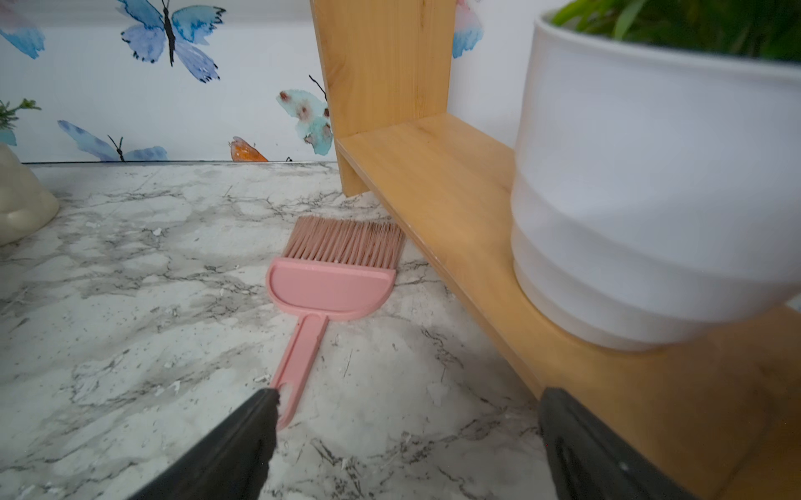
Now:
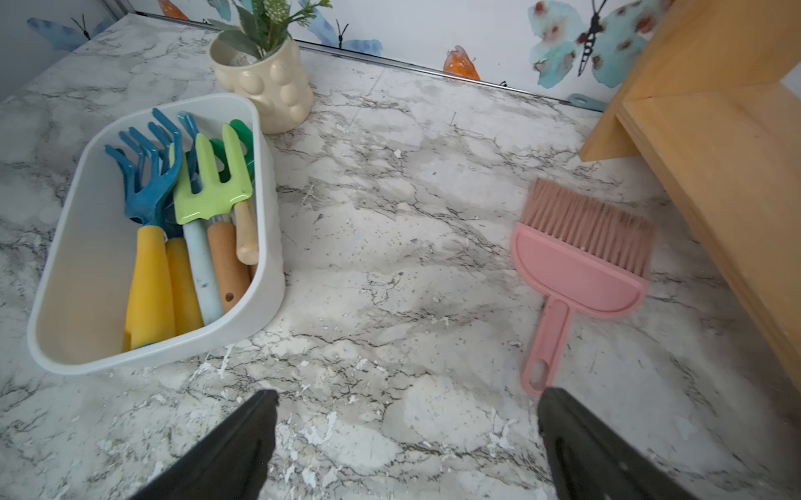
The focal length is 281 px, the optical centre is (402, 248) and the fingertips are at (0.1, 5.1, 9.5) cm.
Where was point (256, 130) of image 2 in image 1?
out of view
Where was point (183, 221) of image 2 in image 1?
out of view
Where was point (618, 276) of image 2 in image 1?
[367, 274]
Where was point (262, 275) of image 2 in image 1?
out of view
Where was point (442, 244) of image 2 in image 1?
[190, 303]
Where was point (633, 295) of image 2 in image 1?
[383, 286]
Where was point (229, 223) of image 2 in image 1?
out of view
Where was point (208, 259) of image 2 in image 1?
out of view
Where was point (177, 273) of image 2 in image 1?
out of view
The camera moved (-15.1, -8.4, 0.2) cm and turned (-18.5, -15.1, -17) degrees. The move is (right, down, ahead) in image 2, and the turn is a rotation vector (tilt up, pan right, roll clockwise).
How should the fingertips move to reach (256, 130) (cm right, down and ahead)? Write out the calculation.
In image 1: out of view, so can't triangulate
Depth: about 26.6 cm
Right of the camera: about -13.8 cm
Down from the camera: about -10.4 cm
Offset = (right, down, depth) - fingertips = (-13.8, -10.4, 26.6) - (0.1, 5.1, 9.5) = (-13.9, -15.5, 17.1) cm
Would the fingertips close on that exact spot? no
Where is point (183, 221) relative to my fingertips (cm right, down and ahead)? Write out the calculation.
In image 1: out of view, so can't triangulate
Depth: about 24.3 cm
Right of the camera = (x - centre x) * depth / focal length = (183 - 402) * 24.3 / 281 = -18.9 cm
Down from the camera = (y - centre y) * depth / focal length = (221 - 248) * 24.3 / 281 = -2.3 cm
Offset = (right, down, depth) - fingertips = (-18.9, -2.3, 24.3) - (0.1, 5.1, 9.5) = (-19.0, -7.4, 14.8) cm
Would the fingertips close on that exact spot? no
